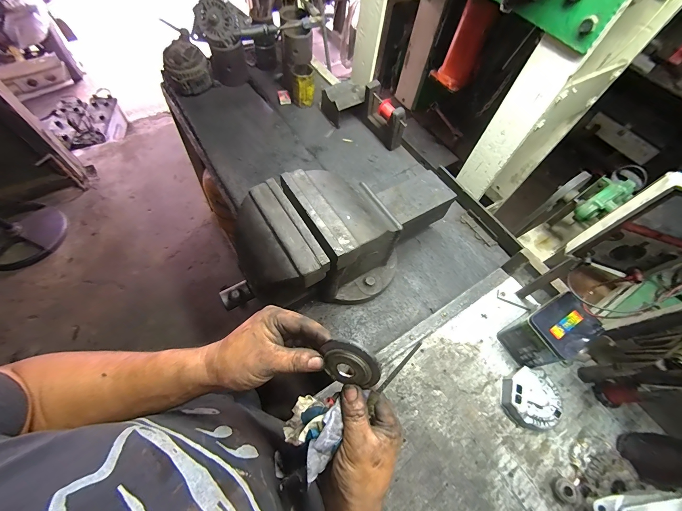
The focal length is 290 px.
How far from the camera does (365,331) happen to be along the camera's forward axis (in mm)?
684

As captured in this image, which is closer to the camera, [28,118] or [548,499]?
[548,499]

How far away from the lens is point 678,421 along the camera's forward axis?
556mm

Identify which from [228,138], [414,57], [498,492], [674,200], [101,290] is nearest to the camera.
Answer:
[674,200]

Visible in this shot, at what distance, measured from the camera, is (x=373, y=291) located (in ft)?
2.272

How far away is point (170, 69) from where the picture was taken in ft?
3.222

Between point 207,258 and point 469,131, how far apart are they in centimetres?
154.3

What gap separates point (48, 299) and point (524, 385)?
1.995 m

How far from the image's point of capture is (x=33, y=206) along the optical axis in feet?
5.405

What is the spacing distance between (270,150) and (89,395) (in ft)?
2.569

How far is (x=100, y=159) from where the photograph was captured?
1878mm

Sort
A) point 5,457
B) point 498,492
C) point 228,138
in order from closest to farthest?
point 5,457, point 498,492, point 228,138

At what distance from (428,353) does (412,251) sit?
0.275 m

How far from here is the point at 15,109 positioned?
1321 mm

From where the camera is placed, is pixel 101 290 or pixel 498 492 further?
pixel 101 290

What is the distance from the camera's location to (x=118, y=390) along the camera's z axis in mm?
322

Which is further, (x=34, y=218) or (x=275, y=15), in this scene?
(x=34, y=218)

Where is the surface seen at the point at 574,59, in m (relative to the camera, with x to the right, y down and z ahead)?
(0.483, -0.406, 0.604)

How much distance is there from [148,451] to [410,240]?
2.255ft

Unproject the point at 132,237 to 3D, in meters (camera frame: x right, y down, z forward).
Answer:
(-1.164, -0.103, 1.633)

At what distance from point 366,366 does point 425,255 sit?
55.1 cm

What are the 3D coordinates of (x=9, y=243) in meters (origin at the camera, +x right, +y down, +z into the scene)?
(-1.670, -0.062, 1.470)

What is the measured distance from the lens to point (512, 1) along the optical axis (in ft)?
2.070
